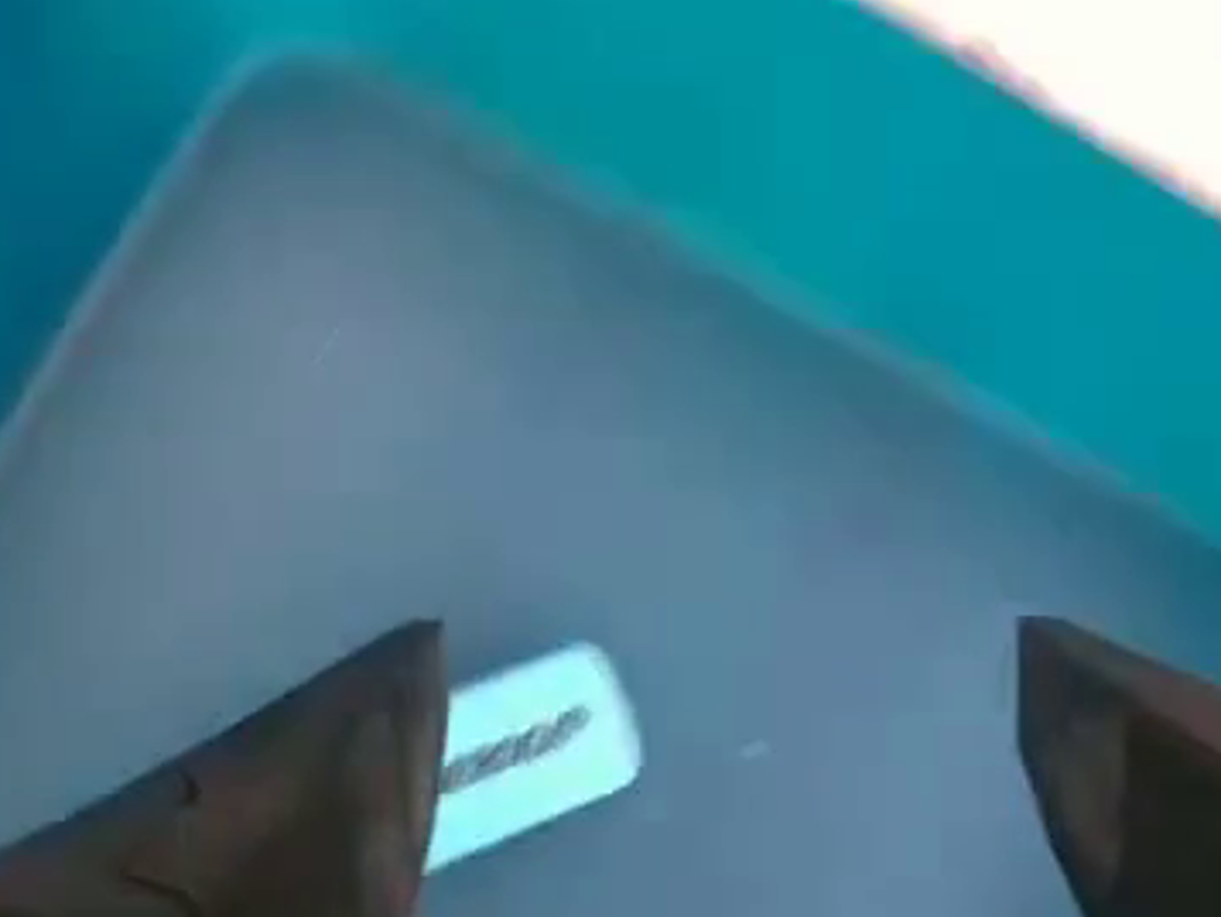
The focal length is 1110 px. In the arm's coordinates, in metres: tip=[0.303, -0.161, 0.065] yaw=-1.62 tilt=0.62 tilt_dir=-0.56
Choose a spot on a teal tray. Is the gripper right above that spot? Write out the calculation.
Teal tray: pixel (955, 248)
Where the gripper would land: (557, 662)
Error right in the picture ≈ 0.058 m
Error up in the picture ≈ 0.064 m
Picture right, in the arm's axes = (cos(yaw), sin(yaw)) = (cos(-1.62), sin(-1.62)) = (-0.049, -0.999)
Picture up, in the arm's axes = (-sin(yaw), cos(yaw)) = (0.999, -0.049)
Move = error right × picture right + error up × picture up = 0.058 × (-0.049, -0.999) + 0.064 × (0.999, -0.049) = (0.061, -0.061) m
Goal = tip + move = (0.303, -0.161) + (0.061, -0.061) = (0.364, -0.222) m
Length of the move = √(0.061² + (-0.061)²) = 0.086 m
Lined up (within 0.02 m)? 0.086 ≥ 0.02, so no
